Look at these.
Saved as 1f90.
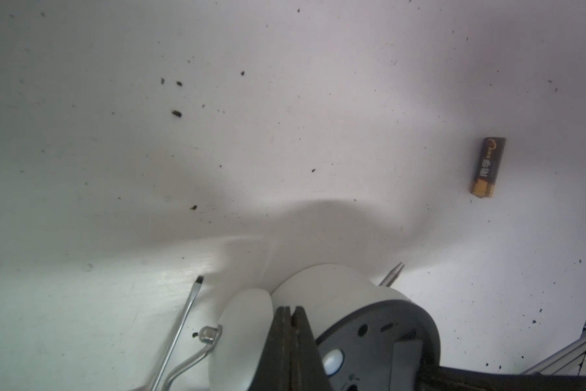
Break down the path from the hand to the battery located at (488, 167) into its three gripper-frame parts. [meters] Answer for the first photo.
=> 0.17 metres to the right, 0.02 metres up and 0.12 metres forward, gripper frame.
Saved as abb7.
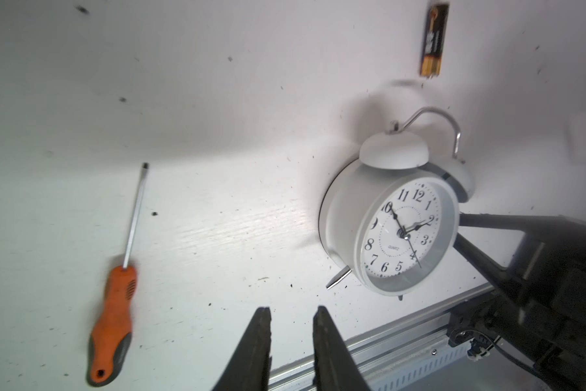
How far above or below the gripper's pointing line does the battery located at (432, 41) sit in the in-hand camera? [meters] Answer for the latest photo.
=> About 0.11 metres up.
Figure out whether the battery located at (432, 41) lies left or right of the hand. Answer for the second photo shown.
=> Right, I think.
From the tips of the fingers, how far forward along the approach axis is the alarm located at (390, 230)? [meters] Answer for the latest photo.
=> Close to 0.10 metres.
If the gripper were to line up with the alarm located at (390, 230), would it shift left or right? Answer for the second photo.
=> That's right.
